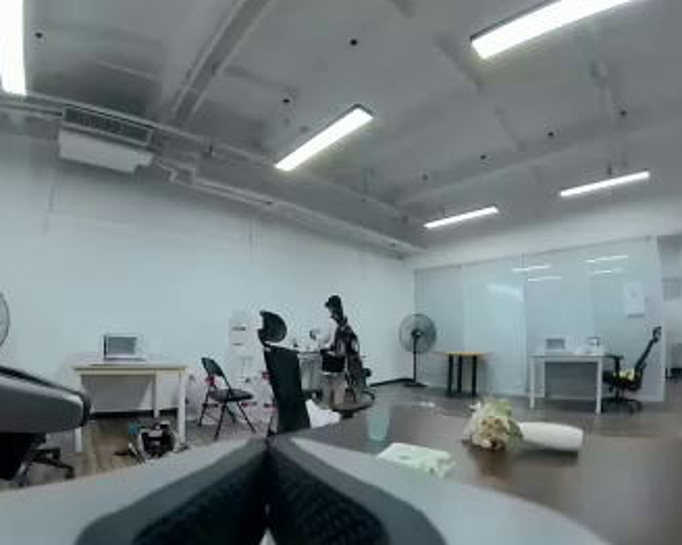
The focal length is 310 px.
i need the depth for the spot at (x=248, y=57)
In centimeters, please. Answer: 268.0 cm
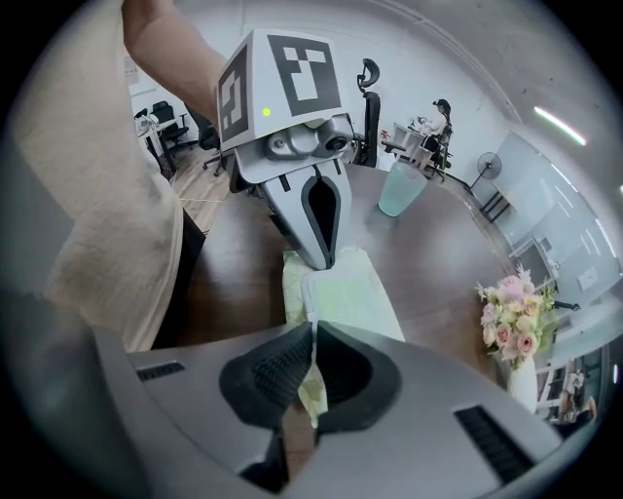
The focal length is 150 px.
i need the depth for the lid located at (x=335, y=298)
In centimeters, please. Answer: 12.8 cm
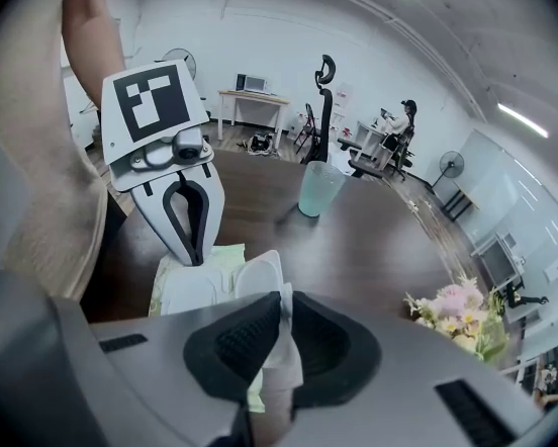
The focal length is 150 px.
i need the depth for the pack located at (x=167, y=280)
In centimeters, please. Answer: 13.6 cm
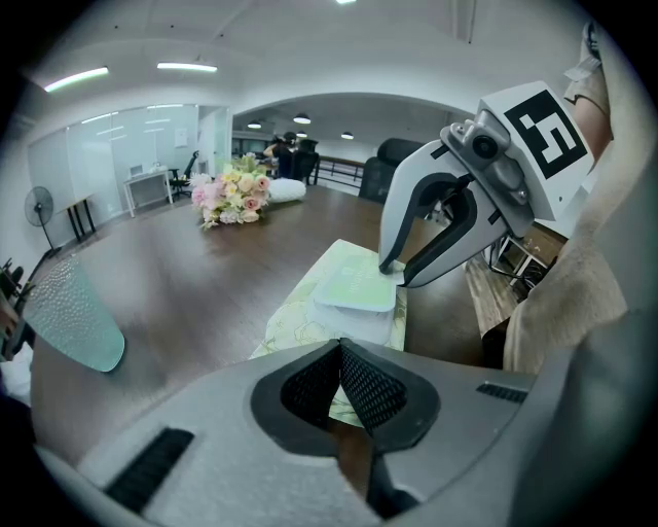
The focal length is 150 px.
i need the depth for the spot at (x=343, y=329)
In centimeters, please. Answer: 10.6 cm
